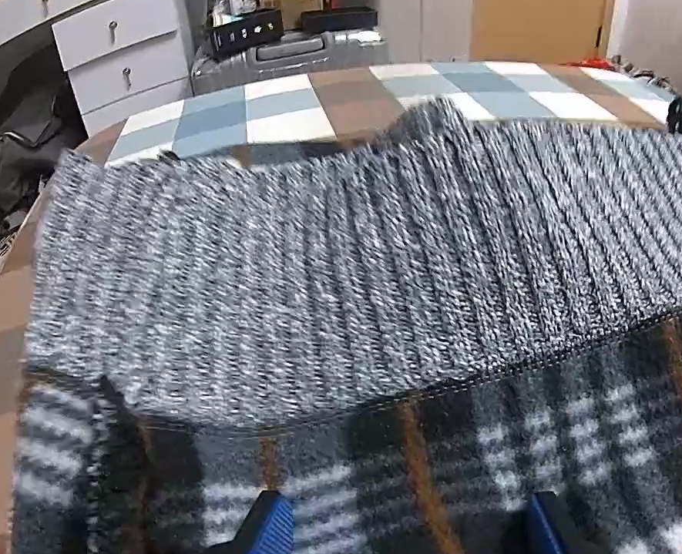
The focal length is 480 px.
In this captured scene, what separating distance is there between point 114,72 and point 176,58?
0.573 ft

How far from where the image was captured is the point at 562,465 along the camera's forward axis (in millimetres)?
107

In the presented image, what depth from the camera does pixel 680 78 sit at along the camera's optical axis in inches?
55.42

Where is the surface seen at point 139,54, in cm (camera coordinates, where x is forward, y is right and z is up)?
(111.1, -54.8, 62.4)

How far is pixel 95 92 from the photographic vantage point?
1.137m

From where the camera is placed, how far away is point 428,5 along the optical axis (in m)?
1.160

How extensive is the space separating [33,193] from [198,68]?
0.765 m

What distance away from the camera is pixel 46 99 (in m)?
1.210

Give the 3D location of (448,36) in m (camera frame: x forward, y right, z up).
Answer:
(1.232, 0.276, 0.710)

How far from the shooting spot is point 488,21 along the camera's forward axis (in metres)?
1.682

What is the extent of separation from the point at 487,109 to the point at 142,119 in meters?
0.343

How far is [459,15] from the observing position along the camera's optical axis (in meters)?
1.190

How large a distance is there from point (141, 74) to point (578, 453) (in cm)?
136.2

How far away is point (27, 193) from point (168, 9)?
736mm

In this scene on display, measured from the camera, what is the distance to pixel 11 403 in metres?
0.200

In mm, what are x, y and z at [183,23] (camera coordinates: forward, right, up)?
(1128, -440, 711)

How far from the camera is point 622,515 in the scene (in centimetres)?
9.5

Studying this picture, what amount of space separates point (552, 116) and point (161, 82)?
1125mm
